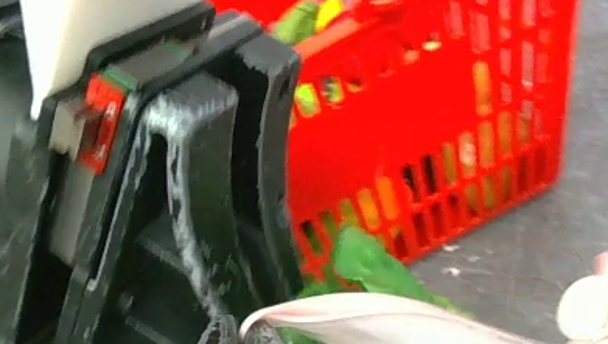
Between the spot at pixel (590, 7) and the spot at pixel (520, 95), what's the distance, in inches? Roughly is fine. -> 12 inches
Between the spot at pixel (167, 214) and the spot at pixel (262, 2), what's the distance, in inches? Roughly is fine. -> 21 inches
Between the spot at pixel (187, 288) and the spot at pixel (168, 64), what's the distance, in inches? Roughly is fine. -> 2 inches
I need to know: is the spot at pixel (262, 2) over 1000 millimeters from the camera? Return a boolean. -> false
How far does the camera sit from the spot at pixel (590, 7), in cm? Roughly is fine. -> 71 centimeters
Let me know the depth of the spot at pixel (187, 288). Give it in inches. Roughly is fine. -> 6 inches
